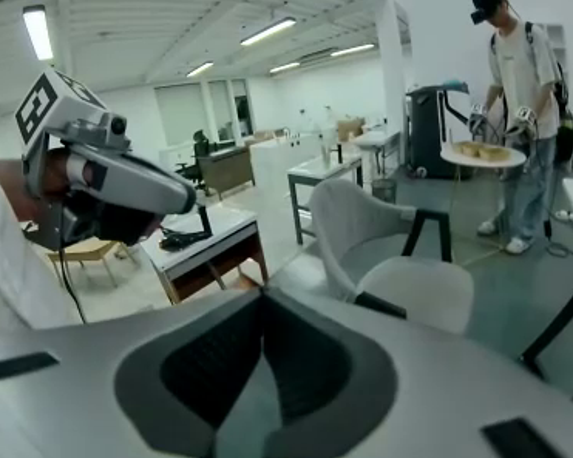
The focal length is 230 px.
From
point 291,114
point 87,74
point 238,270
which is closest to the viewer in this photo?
point 238,270

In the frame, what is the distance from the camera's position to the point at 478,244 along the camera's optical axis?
141.0cm

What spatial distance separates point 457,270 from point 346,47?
5.443m

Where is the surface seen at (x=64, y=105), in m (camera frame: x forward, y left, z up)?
(0.120, 0.178, 0.088)

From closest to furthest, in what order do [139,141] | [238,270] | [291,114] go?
[238,270]
[139,141]
[291,114]

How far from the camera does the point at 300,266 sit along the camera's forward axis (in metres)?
1.611

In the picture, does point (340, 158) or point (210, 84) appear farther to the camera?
point (210, 84)

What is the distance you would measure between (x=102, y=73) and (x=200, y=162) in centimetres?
287.4

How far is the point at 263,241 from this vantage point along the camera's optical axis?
8.153 feet

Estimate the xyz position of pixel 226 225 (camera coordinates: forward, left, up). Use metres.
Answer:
(1.253, 0.326, 0.011)

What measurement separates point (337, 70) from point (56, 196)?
586.7cm

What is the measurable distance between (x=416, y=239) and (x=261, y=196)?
2936 millimetres

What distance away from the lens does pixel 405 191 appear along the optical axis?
7.655 ft

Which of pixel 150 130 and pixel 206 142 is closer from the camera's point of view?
pixel 206 142

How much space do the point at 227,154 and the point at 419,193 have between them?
9.182 ft

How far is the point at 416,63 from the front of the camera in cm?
278.4

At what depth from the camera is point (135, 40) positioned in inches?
91.31

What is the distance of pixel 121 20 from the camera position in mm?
1672

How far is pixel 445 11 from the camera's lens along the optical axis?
2.076 meters

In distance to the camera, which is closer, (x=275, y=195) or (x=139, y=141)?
(x=275, y=195)

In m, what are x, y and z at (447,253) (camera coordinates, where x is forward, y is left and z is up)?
(0.805, -0.596, -0.114)

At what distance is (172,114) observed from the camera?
4501 millimetres

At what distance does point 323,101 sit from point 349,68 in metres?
0.995
